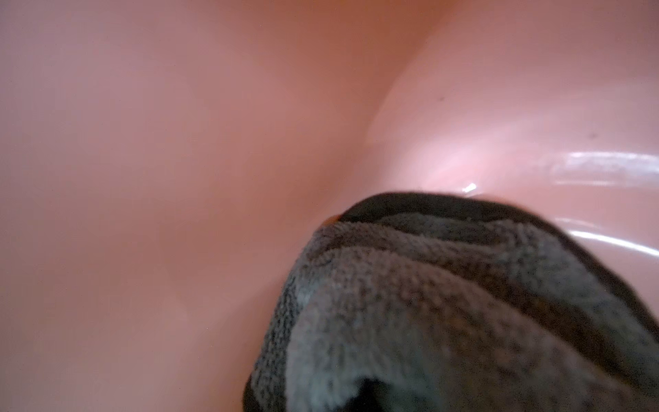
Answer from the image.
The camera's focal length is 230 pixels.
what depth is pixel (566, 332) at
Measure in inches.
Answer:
Approximately 2.8 in.
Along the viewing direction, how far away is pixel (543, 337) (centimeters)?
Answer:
I'd estimate 6.5 cm.
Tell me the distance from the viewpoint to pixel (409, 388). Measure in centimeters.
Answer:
About 7.1 cm from the camera.
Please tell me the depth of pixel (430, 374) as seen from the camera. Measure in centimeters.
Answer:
It's about 6.9 cm away.
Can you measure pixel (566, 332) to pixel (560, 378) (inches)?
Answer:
About 0.7 in.
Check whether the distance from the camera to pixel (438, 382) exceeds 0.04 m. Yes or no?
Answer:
yes
